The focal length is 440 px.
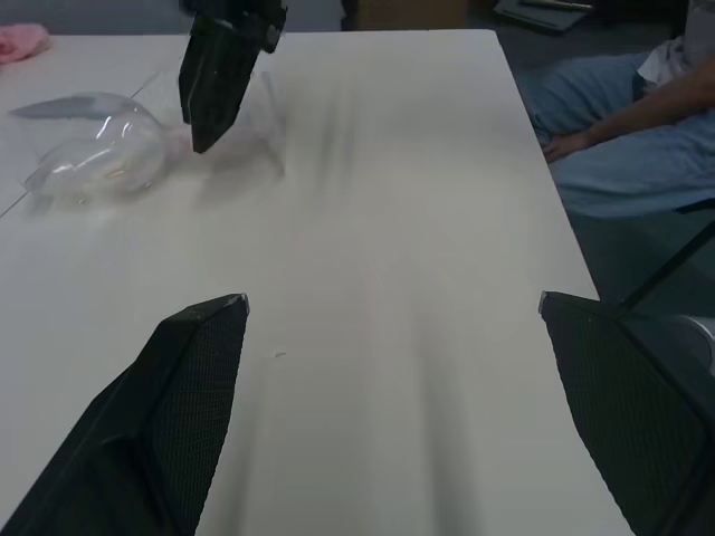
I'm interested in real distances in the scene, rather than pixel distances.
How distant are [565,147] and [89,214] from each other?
3.145ft

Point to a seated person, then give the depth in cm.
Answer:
(626, 123), 90.4 cm

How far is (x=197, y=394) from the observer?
72 millimetres

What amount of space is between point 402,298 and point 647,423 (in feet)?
0.579

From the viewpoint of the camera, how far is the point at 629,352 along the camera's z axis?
70 millimetres

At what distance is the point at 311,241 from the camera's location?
0.279 meters

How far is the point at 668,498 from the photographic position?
0.202 ft

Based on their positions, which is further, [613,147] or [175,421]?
[613,147]

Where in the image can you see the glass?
(101,151)

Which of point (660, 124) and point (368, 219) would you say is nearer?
point (368, 219)

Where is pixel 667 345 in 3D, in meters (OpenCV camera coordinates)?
(0.049, 0.012, 0.069)

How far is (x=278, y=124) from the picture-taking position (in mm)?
387

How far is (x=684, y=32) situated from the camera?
90.3 cm

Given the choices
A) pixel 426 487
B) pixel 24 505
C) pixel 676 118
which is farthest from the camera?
pixel 676 118

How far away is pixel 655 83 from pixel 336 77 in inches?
32.03

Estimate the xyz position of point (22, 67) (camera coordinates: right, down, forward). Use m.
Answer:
(-0.413, -0.250, 0.535)

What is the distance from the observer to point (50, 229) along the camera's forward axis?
11.45 inches

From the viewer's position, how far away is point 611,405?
0.244 feet

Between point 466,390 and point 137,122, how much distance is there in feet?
0.861
